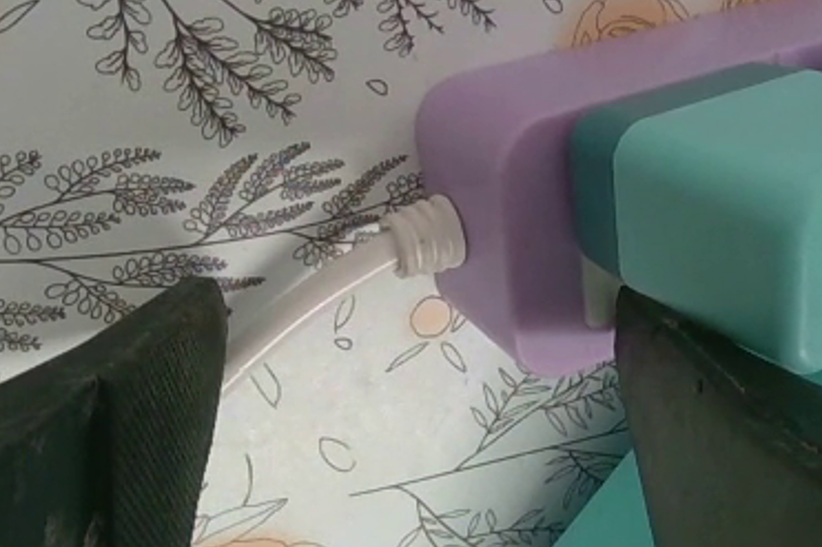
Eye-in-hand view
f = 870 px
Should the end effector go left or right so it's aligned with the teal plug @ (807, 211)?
right
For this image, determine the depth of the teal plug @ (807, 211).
0.097 meters
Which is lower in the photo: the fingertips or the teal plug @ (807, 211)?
the fingertips
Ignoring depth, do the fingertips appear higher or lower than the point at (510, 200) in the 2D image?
lower
